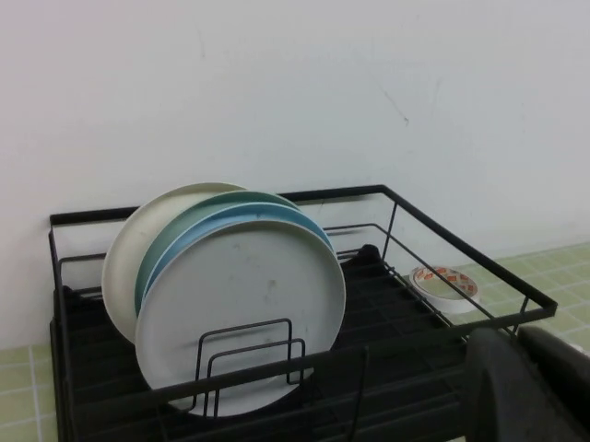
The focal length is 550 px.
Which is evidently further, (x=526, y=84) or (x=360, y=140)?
(x=526, y=84)

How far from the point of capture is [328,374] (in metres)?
0.58

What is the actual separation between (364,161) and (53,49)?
1.299ft

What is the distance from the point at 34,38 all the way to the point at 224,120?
0.20 metres

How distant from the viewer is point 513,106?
0.81m

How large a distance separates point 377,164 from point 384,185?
0.124 feet

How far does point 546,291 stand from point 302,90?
494 millimetres

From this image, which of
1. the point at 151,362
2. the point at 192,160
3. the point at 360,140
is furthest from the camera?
the point at 360,140

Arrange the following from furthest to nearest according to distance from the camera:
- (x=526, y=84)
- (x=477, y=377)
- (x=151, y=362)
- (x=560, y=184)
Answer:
(x=560, y=184) → (x=526, y=84) → (x=151, y=362) → (x=477, y=377)

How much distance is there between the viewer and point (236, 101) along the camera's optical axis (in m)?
0.63

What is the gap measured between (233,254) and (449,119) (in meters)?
0.42

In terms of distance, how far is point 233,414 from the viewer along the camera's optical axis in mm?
529

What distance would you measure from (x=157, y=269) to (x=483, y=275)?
59.3 centimetres

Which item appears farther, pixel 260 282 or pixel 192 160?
pixel 192 160

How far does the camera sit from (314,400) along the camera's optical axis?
1.773 ft

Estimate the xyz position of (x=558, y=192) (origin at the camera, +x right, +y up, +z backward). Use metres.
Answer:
(0.444, 0.060, -0.937)

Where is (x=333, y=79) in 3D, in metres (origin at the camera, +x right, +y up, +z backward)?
(0.050, 0.180, -0.672)

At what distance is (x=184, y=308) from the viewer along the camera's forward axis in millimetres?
500

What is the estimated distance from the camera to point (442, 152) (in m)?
0.79

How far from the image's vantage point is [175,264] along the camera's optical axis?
475mm

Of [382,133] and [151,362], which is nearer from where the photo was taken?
[151,362]

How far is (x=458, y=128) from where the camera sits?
787 mm

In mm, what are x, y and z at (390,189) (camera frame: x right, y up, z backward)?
(137, 55, -776)
